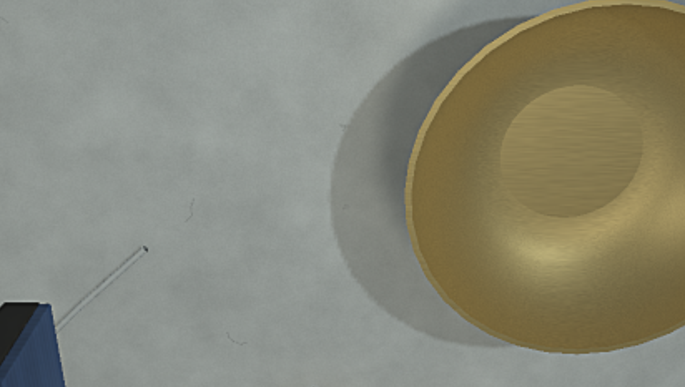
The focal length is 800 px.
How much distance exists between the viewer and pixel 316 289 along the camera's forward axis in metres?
0.44

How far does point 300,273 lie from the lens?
17.03 inches

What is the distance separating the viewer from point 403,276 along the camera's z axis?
0.43 metres

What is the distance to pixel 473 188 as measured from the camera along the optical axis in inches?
15.92

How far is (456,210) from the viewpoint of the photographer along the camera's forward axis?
15.76 inches

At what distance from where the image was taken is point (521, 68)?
0.38 metres

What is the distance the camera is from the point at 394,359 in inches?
18.05

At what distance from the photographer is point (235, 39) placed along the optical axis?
0.38 meters

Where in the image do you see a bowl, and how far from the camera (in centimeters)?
(601, 175), 40.7 centimeters
